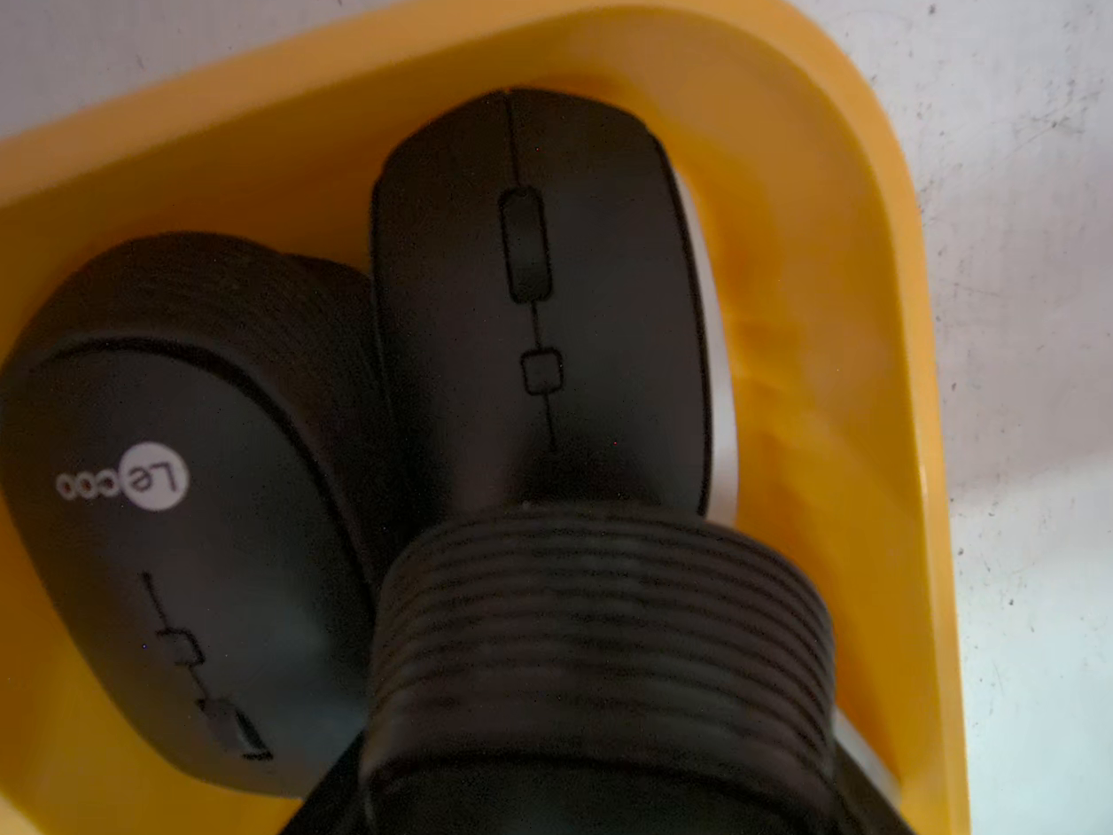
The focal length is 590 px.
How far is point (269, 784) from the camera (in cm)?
10.7
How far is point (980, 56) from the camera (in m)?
0.155
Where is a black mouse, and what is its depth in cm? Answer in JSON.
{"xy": [190, 440], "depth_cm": 8.2}
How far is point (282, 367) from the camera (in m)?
0.084
